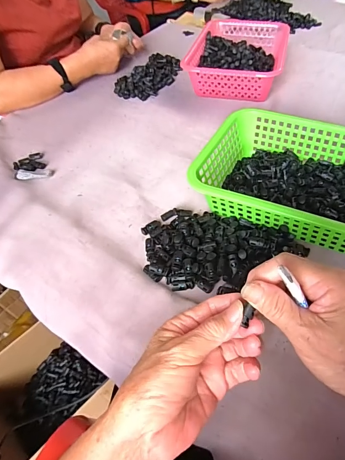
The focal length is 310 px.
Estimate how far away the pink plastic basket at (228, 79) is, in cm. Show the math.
Edges: (180, 62), (285, 62)
Physical span: about 26.4 cm
Span in pixels = 285 - 180 = 105 px
Distance = focal length * physical span / span in pixels = 310 * 26.4 / 105 = 77.9 cm
